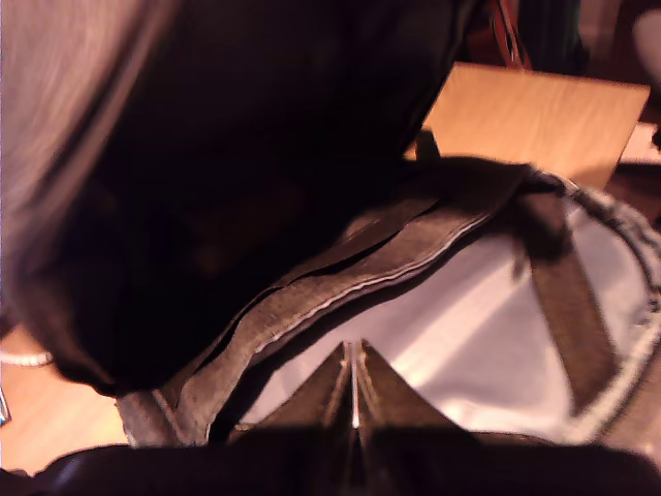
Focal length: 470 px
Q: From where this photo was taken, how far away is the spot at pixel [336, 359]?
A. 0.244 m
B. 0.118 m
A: B.
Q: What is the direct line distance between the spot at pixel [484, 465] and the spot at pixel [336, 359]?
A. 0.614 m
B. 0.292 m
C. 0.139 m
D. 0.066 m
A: D.
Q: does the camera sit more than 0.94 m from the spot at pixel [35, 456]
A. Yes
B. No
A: B.
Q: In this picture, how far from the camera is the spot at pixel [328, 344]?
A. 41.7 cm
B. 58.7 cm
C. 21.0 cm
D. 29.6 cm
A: D.
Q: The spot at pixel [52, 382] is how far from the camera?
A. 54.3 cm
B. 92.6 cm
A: A.
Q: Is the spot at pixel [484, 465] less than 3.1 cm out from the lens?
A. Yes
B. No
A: B.
